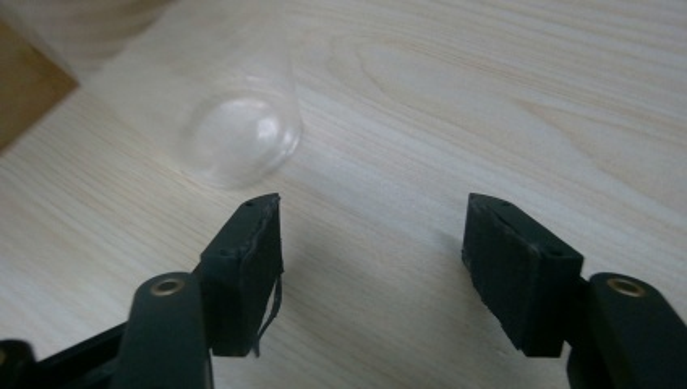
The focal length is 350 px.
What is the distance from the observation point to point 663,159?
0.119m

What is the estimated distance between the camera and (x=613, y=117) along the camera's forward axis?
12.8 cm

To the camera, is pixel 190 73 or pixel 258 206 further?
pixel 190 73

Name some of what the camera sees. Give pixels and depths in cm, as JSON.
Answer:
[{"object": "cup", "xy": [240, 133], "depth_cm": 13.2}]

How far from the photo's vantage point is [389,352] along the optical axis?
9.7cm

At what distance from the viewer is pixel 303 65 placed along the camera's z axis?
0.151 m

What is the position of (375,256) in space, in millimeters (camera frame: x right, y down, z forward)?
(10, 20, 111)

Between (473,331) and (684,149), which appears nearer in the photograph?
(473,331)

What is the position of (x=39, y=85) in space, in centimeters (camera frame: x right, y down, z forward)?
(-12.3, -4.4, 14.2)

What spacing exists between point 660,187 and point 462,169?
0.206ft

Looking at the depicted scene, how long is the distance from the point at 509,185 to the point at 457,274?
0.037m

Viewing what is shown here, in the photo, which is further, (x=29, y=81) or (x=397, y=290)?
(x=29, y=81)

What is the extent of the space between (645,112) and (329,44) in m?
0.125

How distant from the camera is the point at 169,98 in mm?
148

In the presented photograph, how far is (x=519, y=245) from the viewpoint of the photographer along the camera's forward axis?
68 millimetres

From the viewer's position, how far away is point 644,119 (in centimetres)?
12.7

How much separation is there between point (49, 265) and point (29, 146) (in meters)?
0.057

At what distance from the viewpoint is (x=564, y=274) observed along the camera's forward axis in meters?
0.062
